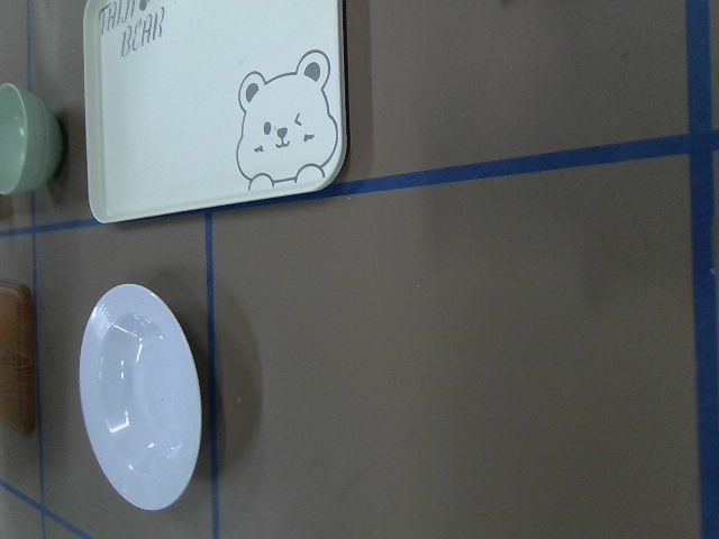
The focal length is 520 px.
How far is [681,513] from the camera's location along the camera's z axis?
0.262m

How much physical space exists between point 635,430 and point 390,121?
0.245 m

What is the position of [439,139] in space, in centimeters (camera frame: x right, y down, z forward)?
(5.3, -8.5, 34.2)

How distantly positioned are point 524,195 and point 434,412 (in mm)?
153

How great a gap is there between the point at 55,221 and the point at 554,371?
2.160 ft

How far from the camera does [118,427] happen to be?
55.3cm

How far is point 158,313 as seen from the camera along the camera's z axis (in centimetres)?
48.3

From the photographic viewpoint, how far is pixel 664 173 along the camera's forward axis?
10.44 inches

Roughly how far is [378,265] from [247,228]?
5.63 inches

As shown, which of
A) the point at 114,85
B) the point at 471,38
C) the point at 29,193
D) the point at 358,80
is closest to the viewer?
the point at 471,38

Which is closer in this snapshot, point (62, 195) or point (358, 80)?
point (358, 80)

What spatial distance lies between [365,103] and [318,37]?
0.239 ft

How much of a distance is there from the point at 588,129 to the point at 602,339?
116mm

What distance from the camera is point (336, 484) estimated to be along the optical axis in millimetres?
401

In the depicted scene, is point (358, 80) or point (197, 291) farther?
point (197, 291)

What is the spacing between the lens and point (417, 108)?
353 millimetres

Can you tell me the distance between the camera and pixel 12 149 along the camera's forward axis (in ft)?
2.271

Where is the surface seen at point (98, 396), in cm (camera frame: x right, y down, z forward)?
(-28.6, 14.2, 56.6)

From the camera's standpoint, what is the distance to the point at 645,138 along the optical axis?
0.270m

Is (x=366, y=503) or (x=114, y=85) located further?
(x=114, y=85)

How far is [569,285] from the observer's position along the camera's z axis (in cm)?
29.5

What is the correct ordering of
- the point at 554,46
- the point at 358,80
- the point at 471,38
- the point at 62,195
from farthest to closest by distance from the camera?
the point at 62,195
the point at 358,80
the point at 471,38
the point at 554,46

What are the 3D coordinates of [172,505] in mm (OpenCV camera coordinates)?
(-194, 247, 535)
